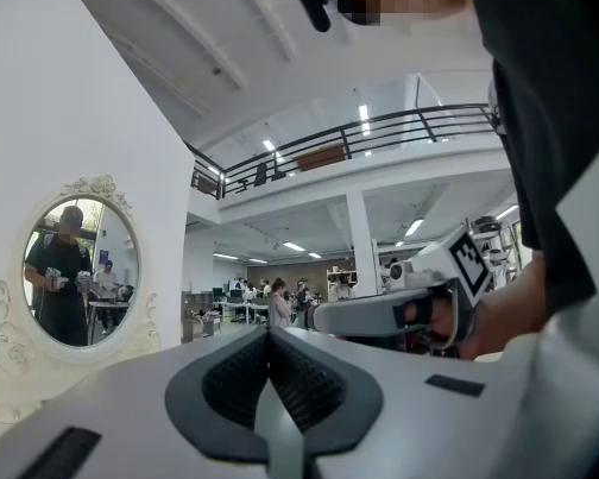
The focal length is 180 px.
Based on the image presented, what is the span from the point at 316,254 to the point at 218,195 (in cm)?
296.5

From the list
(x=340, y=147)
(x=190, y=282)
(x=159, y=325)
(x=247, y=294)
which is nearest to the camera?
(x=159, y=325)

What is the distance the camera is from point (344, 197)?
2431mm

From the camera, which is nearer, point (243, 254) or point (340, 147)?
point (340, 147)

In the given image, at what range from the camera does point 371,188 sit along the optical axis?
2251 millimetres

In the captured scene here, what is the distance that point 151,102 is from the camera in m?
0.652

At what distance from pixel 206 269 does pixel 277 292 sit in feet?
6.825

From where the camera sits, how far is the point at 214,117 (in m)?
3.612

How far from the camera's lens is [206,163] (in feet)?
10.449

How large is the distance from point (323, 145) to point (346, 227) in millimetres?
1720

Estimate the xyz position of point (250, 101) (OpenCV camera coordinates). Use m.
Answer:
(-0.994, -3.130, 3.369)

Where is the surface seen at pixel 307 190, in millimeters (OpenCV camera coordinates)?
(120, -705, 2565)

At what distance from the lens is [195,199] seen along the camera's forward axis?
8.417ft

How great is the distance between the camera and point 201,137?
11.921ft

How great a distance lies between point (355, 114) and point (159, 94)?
4706 millimetres

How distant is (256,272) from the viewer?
4.939 metres

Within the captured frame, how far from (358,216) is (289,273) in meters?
3.126

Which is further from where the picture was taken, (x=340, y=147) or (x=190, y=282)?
(x=190, y=282)

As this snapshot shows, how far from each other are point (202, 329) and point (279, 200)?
3.026 m

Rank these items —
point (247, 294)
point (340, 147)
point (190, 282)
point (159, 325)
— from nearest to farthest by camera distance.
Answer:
point (159, 325) → point (340, 147) → point (190, 282) → point (247, 294)

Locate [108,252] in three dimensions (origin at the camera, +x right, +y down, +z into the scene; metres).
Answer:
(-0.734, 0.046, 0.461)

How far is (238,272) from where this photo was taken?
4708 mm

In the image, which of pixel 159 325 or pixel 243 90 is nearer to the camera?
pixel 159 325
